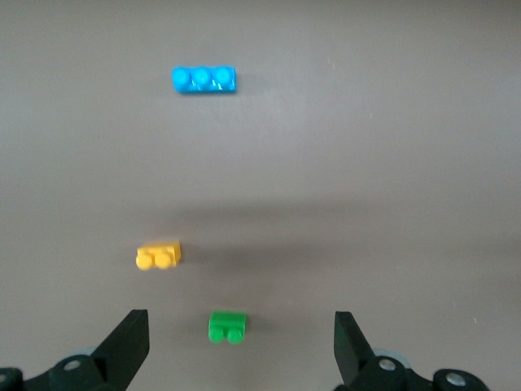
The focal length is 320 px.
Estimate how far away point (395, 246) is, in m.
0.566
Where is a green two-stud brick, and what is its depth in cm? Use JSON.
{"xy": [228, 326], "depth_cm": 55.6}
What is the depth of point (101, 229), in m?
0.562
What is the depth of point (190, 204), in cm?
55.4
